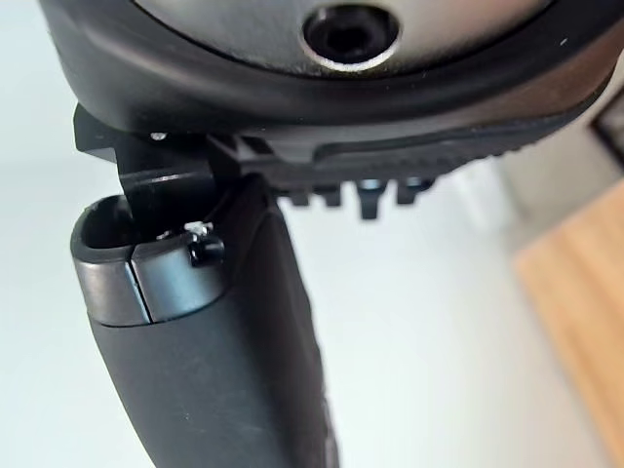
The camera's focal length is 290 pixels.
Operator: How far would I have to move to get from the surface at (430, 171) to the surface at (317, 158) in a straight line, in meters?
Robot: 0.030 m
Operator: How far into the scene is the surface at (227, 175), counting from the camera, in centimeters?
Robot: 6.1 cm
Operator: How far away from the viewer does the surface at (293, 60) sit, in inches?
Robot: 1.8 in
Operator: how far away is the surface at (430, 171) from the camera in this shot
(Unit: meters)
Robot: 0.075 m
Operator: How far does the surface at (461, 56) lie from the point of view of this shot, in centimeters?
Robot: 4.7 cm
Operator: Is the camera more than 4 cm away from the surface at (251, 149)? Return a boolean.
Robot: true
